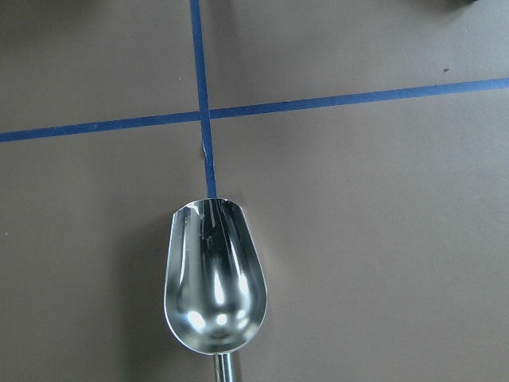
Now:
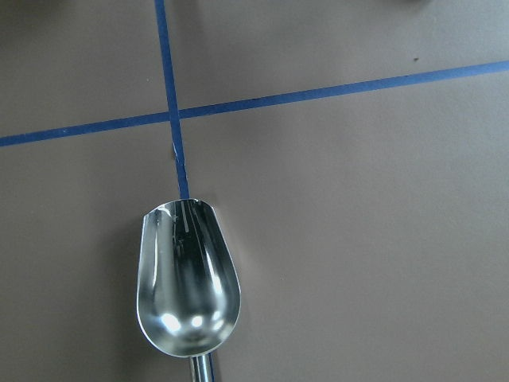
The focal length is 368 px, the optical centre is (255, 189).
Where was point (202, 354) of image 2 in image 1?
[227, 352]
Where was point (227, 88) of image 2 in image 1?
[258, 91]
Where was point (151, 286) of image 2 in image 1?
[178, 283]
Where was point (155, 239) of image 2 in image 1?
[183, 237]
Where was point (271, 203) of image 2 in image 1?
[297, 205]
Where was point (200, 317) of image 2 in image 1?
[225, 315]
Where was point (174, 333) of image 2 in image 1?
[199, 331]
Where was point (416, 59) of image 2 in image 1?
[446, 69]
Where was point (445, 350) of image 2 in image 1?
[463, 357]
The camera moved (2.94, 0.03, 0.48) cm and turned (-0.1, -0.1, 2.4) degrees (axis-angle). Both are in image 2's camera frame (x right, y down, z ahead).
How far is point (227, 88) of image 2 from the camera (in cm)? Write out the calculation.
In image 1: (258, 91)
Lens distortion: small
Without the rotation = (258, 91) rotated by (0.1, 0.1, -2.4) degrees = (255, 90)
Disparity in x = 255 - 227 = 28 px
Pixels from centre = 255 - 255 = 0 px
Depth = (focal length * move right - pixels from centre * move ahead) / disparity = (368 * 2.94 - 0 * 0.48) / 28 = (1081.92 - 0) / 28 = 1081.92 / 28 = 38.6 cm
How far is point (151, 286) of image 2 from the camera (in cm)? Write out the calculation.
In image 1: (178, 283)
Lens distortion: small
Without the rotation = (178, 283) rotated by (0.1, 0.1, -2.4) degrees = (183, 285)
Disparity in x = 183 - 151 = 32 px
Pixels from centre = 183 - 255 = -72 px
Depth = (focal length * move right - pixels from centre * move ahead) / disparity = (368 * 2.94 - (-72) * 0.48) / 32 = (1081.92 - (-34.56)) / 32 = 1116.48 / 32 = 34.9 cm
